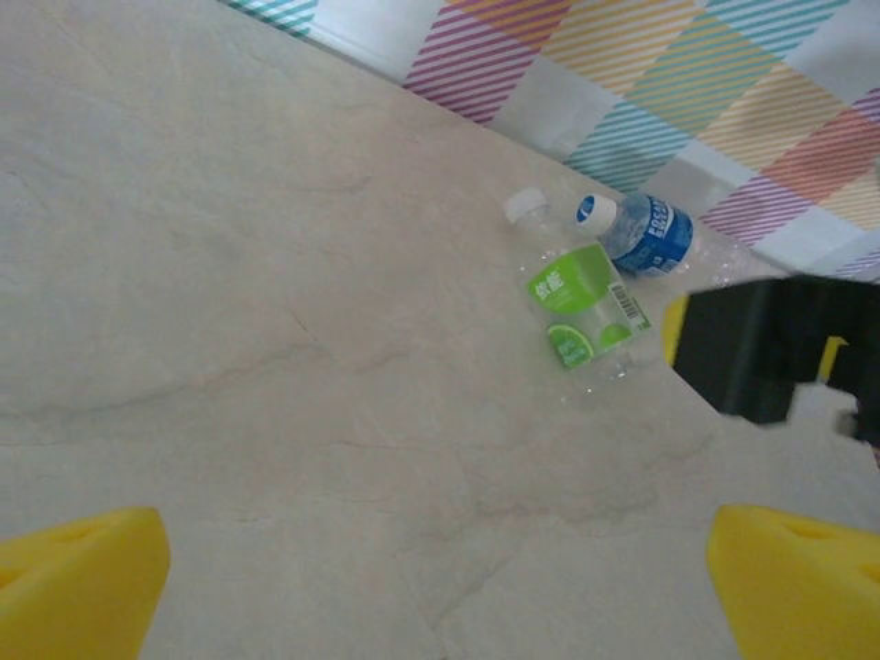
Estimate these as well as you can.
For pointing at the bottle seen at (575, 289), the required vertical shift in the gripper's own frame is down.
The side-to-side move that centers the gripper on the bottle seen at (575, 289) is 100 mm to the right.
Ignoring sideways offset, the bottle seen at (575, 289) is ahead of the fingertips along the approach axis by 283 mm.
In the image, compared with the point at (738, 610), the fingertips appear higher.
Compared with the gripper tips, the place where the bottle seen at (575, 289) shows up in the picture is higher.
